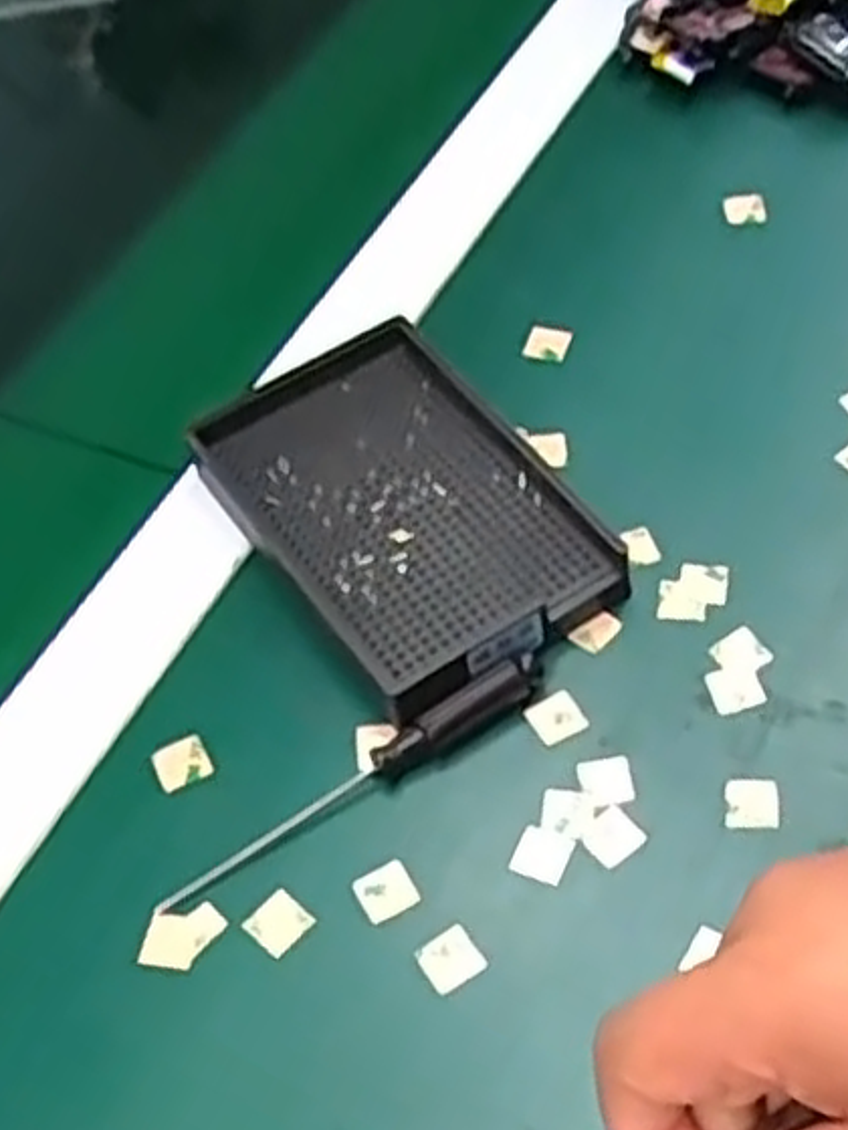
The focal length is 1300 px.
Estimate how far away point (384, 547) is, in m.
0.420
